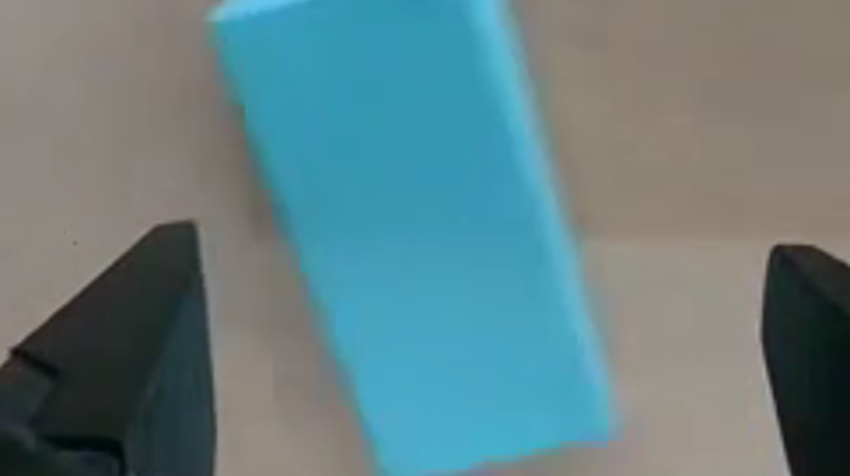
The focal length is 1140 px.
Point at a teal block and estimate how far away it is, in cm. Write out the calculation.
Position in the image: (372, 50)
Edges: (294, 245), (550, 174)
Size in pixels = sqrt((550 - 294)**2 + (245 - 174)**2) = 266 px
Actual size ~ 3.0 cm
Depth = focal length * actual size / size in pixels = 1140 * 3.0 / 266 = 12.9 cm
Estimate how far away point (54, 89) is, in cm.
14.1
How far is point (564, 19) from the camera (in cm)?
13.2
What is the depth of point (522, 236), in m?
0.125
